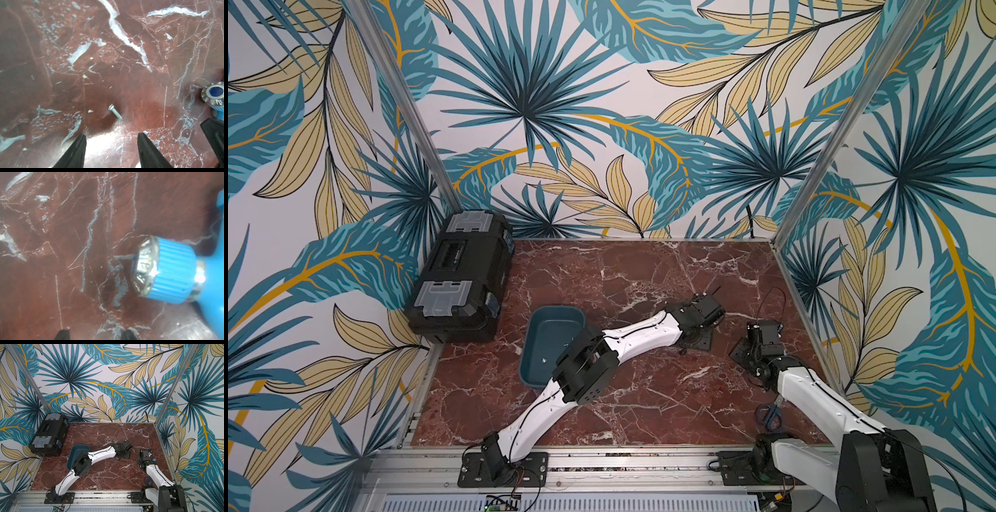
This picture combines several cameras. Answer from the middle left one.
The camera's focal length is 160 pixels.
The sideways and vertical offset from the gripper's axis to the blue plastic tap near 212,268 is 0.069 meters right and 0.037 meters up.
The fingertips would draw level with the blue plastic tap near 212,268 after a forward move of 0.016 meters.
